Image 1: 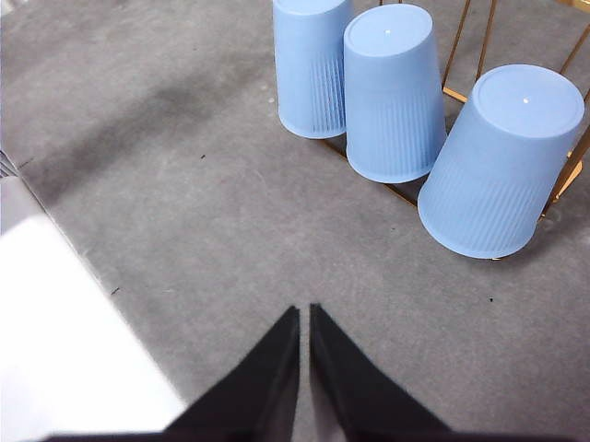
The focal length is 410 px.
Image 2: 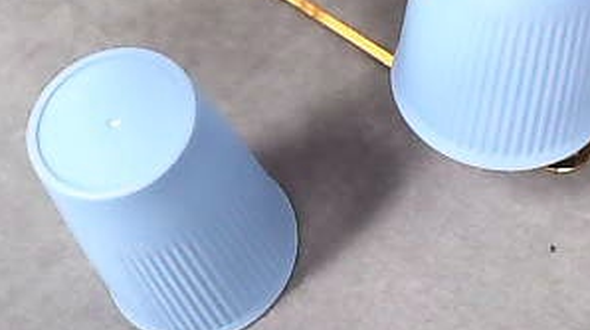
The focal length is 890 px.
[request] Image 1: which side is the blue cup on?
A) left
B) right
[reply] B
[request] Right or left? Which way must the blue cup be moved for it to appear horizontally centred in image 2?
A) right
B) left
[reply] A
